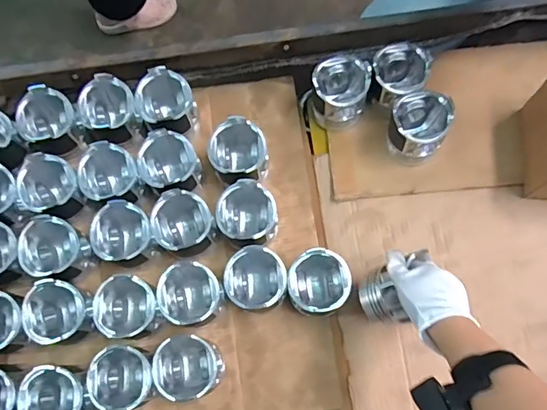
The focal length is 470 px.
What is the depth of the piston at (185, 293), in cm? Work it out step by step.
Edges: (156, 293), (223, 293)
True size ≈ 9.4 cm
Size in pixels = 223 − 156 = 67 px
Distance = focal length × true size / size in pixels = 470 × 9.4 / 67 = 65.9 cm
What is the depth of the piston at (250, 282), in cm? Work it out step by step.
Edges: (254, 245), (254, 311)
True size ≈ 9.3 cm
Size in pixels = 311 − 245 = 66 px
Distance = focal length × true size / size in pixels = 470 × 9.3 / 66 = 66.2 cm
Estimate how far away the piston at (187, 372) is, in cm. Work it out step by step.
Edges: (151, 368), (224, 368)
True size ≈ 10.0 cm
Size in pixels = 224 − 151 = 73 px
Distance = focal length × true size / size in pixels = 470 × 10.0 / 73 = 64.4 cm
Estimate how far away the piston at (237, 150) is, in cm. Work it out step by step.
Edges: (232, 116), (232, 183)
True size ≈ 9.8 cm
Size in pixels = 183 − 116 = 67 px
Distance = focal length × true size / size in pixels = 470 × 9.8 / 67 = 68.7 cm
